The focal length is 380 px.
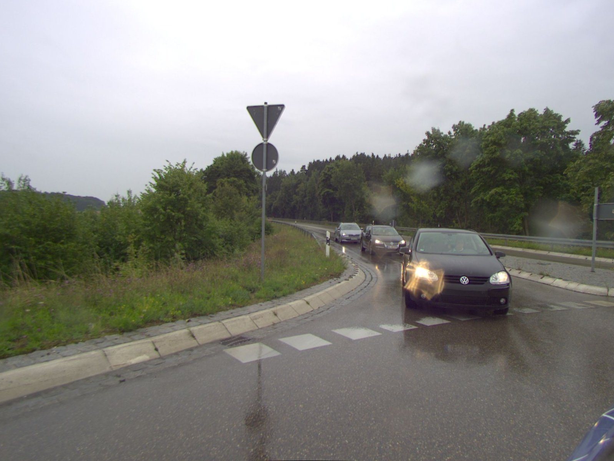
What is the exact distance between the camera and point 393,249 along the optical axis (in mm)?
18442

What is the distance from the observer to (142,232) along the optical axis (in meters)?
15.5

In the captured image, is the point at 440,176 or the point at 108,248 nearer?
the point at 108,248

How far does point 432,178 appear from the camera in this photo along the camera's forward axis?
43.0 meters

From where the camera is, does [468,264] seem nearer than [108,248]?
Yes

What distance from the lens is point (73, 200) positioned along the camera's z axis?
445 inches

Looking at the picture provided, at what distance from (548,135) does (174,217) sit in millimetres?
38384

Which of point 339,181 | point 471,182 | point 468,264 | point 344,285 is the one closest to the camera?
point 468,264

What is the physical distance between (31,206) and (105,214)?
7.27m

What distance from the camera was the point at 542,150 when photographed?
33.1 meters

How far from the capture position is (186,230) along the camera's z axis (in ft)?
54.3

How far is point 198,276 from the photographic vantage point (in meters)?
7.61

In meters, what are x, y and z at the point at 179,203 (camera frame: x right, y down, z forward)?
(-5.28, -1.08, 15.85)

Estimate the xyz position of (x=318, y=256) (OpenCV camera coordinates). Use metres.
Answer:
(0.41, 0.86, 13.14)

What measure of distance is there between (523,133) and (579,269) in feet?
87.4

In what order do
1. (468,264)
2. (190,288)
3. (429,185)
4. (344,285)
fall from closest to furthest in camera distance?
(468,264), (190,288), (344,285), (429,185)

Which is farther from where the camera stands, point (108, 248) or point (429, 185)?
point (429, 185)

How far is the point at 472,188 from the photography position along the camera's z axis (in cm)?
4215

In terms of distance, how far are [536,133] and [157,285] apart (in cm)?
4243

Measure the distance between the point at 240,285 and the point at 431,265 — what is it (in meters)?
3.32

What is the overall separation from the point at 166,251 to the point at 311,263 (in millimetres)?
10698

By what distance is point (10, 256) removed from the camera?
1028 cm

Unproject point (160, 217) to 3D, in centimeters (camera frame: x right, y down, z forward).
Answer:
(-621, -54, 1617)
